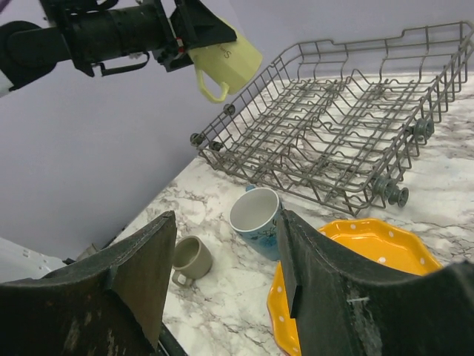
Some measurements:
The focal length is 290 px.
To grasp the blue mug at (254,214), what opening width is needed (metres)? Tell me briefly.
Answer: About 0.072 m across.
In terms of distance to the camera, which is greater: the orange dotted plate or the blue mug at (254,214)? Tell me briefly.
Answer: The blue mug.
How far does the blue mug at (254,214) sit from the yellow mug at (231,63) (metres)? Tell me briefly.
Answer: Somewhere around 0.236 m.
